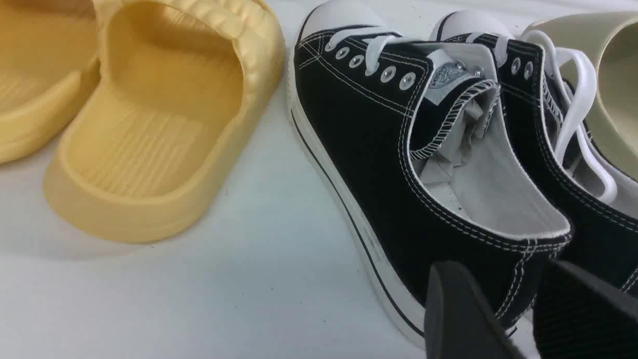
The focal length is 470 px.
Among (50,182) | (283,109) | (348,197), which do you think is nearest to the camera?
(50,182)

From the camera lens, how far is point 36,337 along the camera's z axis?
18.8 centimetres

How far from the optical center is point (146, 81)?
29.4 cm

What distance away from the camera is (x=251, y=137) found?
29.5 centimetres

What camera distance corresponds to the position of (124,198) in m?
0.21

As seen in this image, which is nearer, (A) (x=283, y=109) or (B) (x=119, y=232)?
(B) (x=119, y=232)

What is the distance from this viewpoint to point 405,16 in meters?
0.46

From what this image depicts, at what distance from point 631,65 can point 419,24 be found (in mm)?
181

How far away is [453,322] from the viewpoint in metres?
0.09

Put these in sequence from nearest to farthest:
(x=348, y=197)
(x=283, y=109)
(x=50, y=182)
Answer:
(x=50, y=182)
(x=348, y=197)
(x=283, y=109)

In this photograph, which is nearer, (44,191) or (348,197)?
(44,191)

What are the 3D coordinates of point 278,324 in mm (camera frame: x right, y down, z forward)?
(-18, 65, 209)

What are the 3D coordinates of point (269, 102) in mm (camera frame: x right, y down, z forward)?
(-34, -53, 323)

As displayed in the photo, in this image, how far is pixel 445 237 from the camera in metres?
0.18

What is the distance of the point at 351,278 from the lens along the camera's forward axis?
233 mm

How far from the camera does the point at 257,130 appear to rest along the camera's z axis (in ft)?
0.99

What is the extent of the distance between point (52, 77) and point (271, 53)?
0.441ft

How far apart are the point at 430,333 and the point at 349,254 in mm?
133

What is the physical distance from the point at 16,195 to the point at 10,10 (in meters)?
0.17

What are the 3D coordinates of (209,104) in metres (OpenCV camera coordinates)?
(-0.067, -0.046, 0.289)

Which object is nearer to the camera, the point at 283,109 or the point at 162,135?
the point at 162,135

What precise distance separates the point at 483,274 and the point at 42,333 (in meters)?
0.17

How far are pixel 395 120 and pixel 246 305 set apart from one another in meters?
0.11
